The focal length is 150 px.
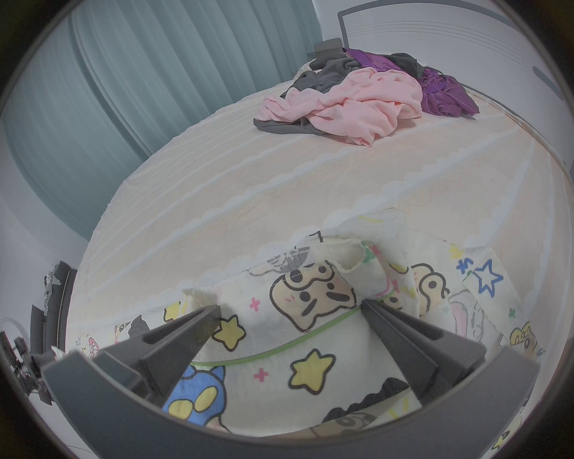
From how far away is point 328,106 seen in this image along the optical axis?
0.563ft

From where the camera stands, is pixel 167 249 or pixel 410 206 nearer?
pixel 410 206

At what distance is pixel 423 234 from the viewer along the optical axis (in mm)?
89

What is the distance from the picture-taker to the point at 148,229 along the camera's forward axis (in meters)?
0.21

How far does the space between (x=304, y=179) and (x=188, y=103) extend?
4.447 feet

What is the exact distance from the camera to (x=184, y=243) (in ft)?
0.51

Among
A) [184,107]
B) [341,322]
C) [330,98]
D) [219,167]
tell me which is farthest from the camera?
[184,107]

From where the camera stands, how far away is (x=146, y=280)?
5.61 inches

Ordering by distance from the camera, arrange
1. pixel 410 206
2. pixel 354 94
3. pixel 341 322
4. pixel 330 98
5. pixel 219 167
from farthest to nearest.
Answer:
pixel 219 167
pixel 330 98
pixel 354 94
pixel 410 206
pixel 341 322

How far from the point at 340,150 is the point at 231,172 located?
0.15 m

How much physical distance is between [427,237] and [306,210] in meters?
0.10

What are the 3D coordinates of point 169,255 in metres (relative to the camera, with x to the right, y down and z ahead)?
(-0.135, 0.030, 0.151)

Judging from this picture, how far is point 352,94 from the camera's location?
0.14m

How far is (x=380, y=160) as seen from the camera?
0.457ft

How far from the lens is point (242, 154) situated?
9.04 inches

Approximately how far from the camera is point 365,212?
112mm

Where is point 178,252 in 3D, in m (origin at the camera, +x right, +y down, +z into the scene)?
(-0.121, 0.024, 0.150)

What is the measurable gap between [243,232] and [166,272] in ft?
0.33

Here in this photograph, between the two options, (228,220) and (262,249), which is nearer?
(262,249)

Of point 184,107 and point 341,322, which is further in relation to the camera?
point 184,107

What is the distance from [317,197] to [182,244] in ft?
0.50

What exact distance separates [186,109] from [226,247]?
1373mm

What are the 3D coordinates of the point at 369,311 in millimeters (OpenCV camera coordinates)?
(47, 45, 74)
